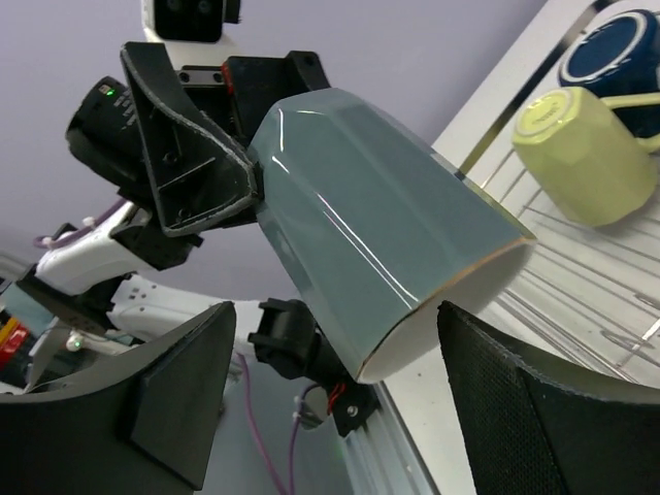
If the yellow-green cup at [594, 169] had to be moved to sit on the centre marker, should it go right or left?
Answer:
left
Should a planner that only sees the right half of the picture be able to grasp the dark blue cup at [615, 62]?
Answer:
yes
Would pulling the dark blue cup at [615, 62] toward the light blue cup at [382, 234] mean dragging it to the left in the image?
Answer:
yes
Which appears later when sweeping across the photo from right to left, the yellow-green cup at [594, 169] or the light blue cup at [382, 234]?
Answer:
the light blue cup
